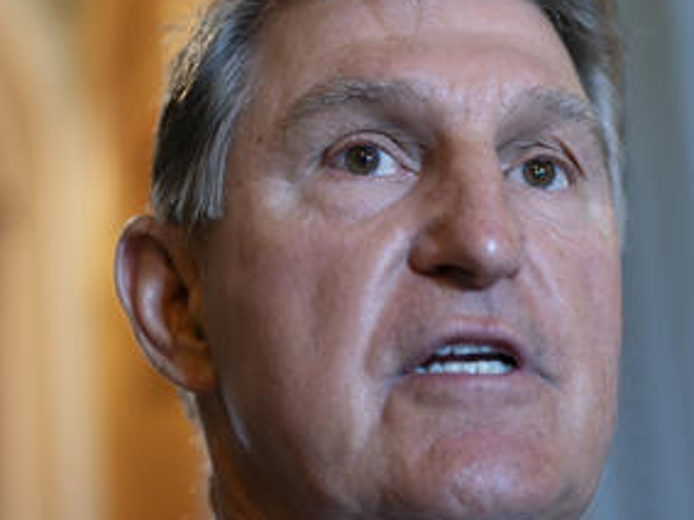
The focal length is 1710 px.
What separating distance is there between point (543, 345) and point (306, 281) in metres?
0.23

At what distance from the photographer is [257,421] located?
164 cm

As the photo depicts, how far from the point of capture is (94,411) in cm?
657

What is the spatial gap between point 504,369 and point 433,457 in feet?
0.40

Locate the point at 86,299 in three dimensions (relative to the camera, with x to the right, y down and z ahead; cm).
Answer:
(-98, 15, 659)

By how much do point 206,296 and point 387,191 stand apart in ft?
0.78

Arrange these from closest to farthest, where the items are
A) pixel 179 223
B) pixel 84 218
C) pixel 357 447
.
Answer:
pixel 357 447, pixel 179 223, pixel 84 218

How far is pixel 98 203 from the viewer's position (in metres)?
6.40

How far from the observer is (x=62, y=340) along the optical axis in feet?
21.7

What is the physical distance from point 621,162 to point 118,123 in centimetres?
446

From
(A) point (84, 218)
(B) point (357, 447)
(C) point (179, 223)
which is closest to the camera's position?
(B) point (357, 447)

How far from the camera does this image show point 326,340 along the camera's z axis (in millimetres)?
1582

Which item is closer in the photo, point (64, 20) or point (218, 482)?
point (218, 482)

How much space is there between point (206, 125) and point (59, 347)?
4.94 m

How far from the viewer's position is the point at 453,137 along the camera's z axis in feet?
5.43

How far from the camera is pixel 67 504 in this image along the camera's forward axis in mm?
6475

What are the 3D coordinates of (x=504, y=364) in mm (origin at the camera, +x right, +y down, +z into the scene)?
(147, 98, 1588)

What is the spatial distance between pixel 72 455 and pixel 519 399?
5157 millimetres

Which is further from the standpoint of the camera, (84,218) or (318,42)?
(84,218)

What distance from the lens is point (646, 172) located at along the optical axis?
3528 mm

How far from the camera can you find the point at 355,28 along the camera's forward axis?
5.68ft

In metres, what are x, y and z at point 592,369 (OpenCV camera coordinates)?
(0.24, 0.11, 1.63)

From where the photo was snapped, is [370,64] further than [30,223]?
No
